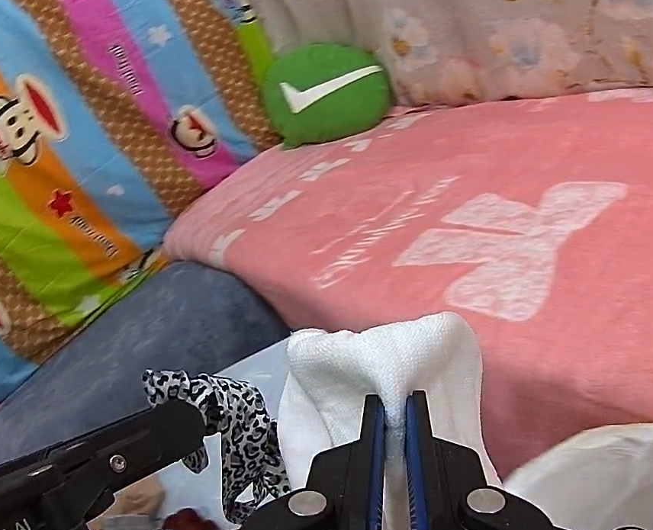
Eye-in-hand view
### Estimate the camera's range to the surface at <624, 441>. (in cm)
27.8 cm

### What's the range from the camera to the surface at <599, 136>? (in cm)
63.0 cm

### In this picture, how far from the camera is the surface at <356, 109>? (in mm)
1231 mm

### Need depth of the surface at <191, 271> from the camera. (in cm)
106.9 cm

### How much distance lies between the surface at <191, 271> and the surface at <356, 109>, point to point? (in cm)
60.3 cm

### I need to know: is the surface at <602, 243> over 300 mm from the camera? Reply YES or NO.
YES

